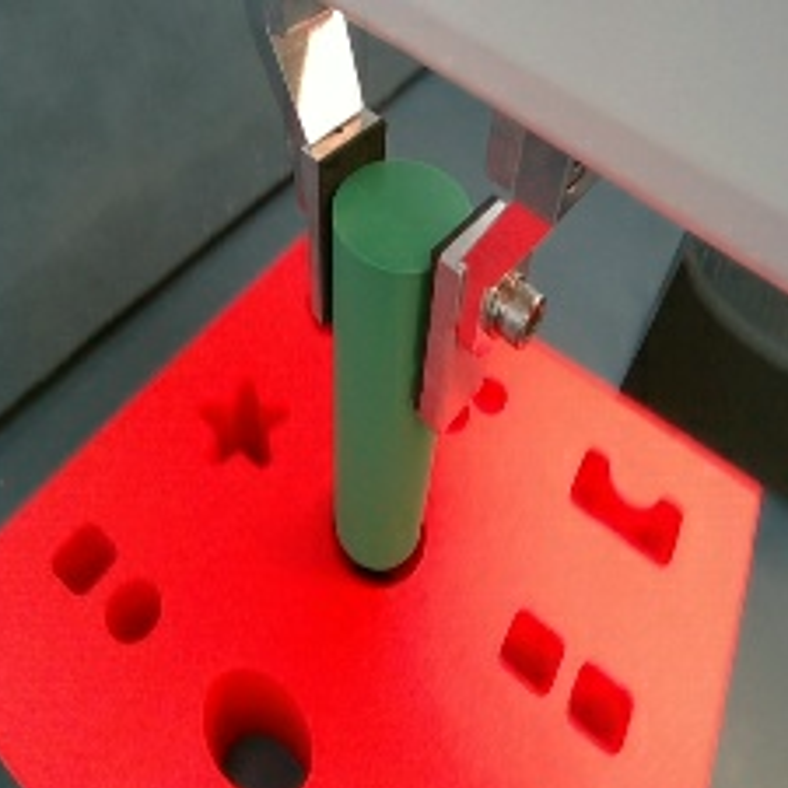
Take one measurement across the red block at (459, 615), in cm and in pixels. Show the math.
Physical span ≈ 25.7 cm
Opposite edges: (1, 531), (731, 666)
Apparent span = √((731 − 1)² + (666 − 531)²) = 742 px
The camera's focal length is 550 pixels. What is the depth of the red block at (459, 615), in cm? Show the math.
Distance from the camera = focal length × physical span ÷ apparent span = 550 × 25.7 ÷ 742 = 19.0 cm
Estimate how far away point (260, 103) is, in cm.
37.6
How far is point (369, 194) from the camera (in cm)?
12.7
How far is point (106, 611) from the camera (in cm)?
18.2
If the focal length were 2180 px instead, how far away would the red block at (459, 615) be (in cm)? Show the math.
Distance from the camera = focal length × physical span ÷ apparent span = 2180 × 25.7 ÷ 742 = 75.5 cm
